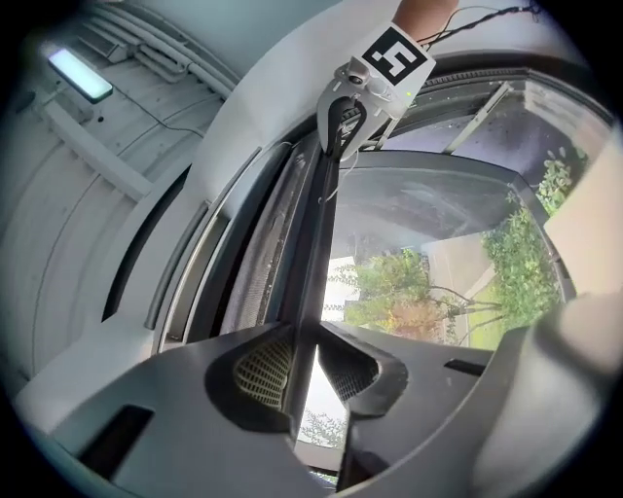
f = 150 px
Which is at less depth: point (252, 137) or the bar seen at (316, 244)?
=> bar seen at (316, 244)
